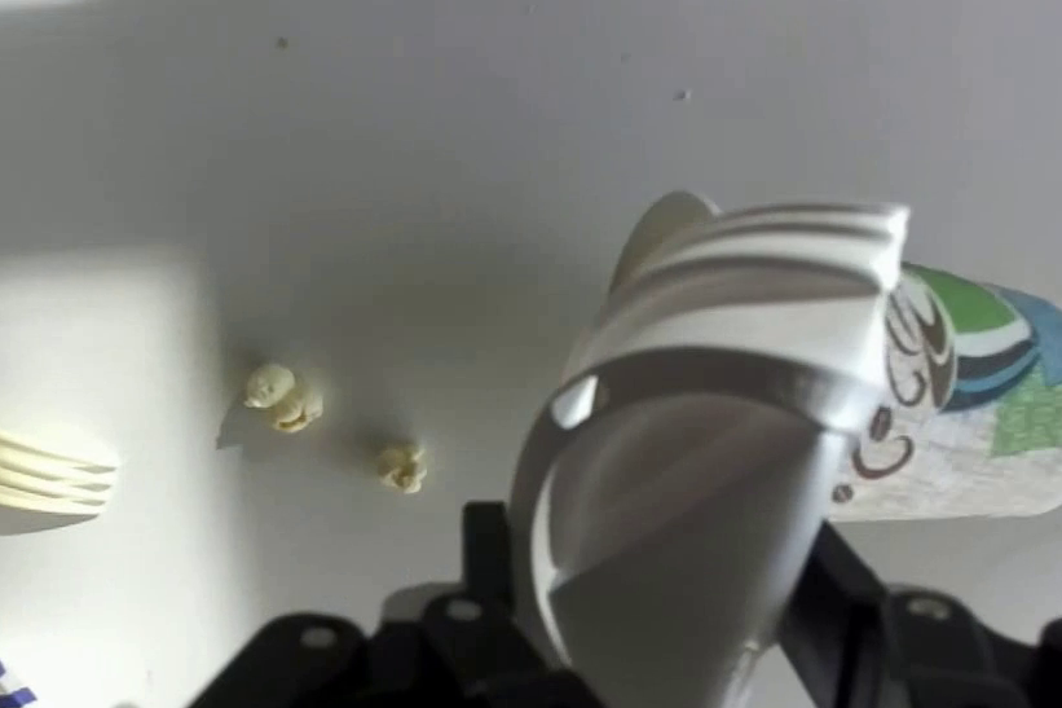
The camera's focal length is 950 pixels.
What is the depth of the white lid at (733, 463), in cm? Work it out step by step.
True size ~ 4.4 cm
Edge pixels: (561, 381), (828, 509)
Apparent size = sqrt((828 - 561)**2 + (509 - 381)**2) = 296 px
Depth = focal length * true size / apparent size = 950 * 4.4 / 296 = 14.1 cm
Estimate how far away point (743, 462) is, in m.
0.141
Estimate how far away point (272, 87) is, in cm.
26.6
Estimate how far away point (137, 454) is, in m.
0.313
